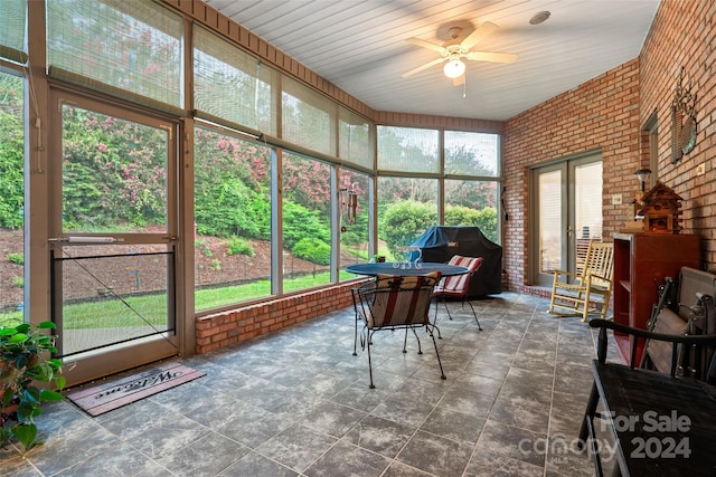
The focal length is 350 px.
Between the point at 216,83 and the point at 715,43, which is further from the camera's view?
the point at 216,83

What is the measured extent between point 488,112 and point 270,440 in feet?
19.5

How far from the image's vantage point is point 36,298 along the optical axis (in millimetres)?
2193

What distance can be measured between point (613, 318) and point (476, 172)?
353cm

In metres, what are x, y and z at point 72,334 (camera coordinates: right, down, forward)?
(-1.97, 0.66, 2.41)

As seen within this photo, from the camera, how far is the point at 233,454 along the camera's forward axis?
1.67m

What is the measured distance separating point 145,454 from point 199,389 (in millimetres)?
697

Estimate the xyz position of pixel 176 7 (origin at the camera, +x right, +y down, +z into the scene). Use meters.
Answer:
(-1.50, -1.91, 2.88)

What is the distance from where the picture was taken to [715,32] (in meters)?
2.06

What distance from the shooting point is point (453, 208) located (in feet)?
20.8

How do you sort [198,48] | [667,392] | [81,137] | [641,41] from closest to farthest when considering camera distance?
1. [667,392]
2. [81,137]
3. [198,48]
4. [641,41]

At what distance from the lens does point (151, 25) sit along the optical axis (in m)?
2.76

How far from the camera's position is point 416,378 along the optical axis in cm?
253

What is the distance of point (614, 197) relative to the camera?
454cm

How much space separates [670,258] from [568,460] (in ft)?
5.45

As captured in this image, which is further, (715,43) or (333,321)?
(333,321)

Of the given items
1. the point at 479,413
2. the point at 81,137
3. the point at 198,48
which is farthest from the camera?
the point at 198,48

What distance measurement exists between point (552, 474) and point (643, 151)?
4.30 meters

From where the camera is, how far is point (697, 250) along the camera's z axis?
2311 millimetres

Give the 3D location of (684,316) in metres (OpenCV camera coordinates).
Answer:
(1.92, 0.46, 2.06)

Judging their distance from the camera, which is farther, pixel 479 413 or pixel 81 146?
pixel 81 146

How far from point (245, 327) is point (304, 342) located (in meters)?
0.62

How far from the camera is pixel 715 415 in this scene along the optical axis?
3.91ft
